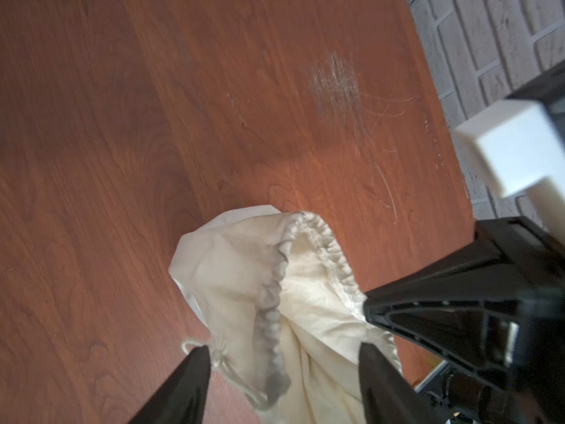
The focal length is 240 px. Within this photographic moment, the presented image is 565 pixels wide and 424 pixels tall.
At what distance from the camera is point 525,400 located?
111mm

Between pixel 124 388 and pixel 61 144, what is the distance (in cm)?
26.8

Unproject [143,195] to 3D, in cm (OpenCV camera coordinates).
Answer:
(-17.3, -1.9, 30.0)

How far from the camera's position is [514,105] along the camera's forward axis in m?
0.093

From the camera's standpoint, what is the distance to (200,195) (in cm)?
32.7

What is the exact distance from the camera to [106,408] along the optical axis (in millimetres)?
256

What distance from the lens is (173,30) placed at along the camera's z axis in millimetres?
345

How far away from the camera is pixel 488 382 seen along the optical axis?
12.3cm

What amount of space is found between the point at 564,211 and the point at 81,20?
18.48 inches

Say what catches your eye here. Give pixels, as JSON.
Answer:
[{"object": "thin cord", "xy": [221, 354]}]

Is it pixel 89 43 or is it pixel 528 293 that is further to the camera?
pixel 89 43

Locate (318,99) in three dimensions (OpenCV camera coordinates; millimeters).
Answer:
(64, -186, 427)

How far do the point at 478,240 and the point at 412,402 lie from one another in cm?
11.7

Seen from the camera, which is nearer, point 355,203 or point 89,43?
point 89,43

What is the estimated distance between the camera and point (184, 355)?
291 millimetres

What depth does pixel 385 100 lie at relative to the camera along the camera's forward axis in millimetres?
493

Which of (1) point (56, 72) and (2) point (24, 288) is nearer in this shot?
(2) point (24, 288)

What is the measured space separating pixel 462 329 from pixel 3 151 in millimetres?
434
